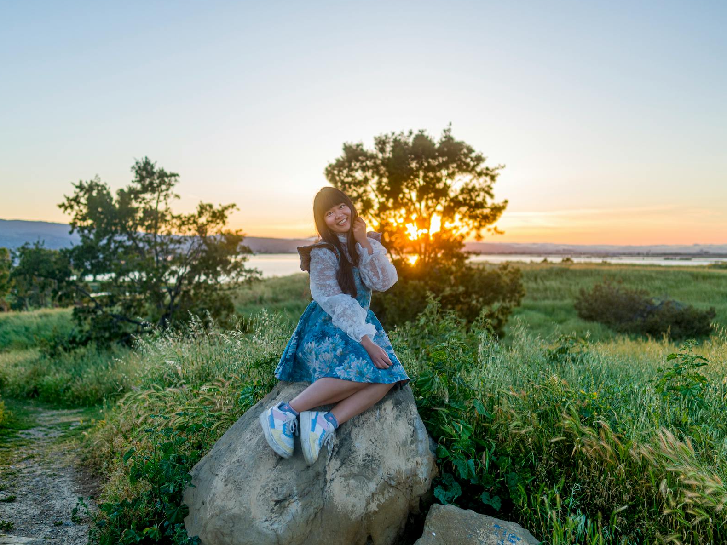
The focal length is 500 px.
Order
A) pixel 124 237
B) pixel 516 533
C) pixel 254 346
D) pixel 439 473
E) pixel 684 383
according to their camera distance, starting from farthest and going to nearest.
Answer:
pixel 124 237 > pixel 254 346 > pixel 684 383 > pixel 439 473 > pixel 516 533

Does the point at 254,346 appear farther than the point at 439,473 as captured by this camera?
Yes

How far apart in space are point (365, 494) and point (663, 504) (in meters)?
2.00

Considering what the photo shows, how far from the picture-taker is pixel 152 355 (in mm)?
8100

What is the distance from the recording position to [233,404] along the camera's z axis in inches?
212

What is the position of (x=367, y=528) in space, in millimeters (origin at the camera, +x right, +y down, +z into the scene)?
(27, 1855, 3632)

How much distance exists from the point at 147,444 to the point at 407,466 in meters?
3.08

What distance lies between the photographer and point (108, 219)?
41.3ft

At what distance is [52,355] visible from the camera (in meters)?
12.7

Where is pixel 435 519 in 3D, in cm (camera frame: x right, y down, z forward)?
(51, 174, 357)

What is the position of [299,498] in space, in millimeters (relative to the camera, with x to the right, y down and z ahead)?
(-463, 1620, 3566)

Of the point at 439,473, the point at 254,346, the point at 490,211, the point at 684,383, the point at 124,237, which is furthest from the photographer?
the point at 490,211

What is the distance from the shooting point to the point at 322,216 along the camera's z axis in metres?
4.22

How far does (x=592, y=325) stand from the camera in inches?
773

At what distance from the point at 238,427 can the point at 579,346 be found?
203 inches

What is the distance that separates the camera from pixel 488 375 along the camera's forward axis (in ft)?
17.0

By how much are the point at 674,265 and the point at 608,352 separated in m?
50.9

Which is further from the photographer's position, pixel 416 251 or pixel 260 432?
pixel 416 251

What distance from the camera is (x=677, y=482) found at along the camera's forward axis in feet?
11.2

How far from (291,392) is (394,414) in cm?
89

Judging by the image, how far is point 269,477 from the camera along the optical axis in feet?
12.0

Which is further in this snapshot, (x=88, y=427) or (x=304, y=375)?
(x=88, y=427)

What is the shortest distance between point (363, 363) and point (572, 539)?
6.00ft
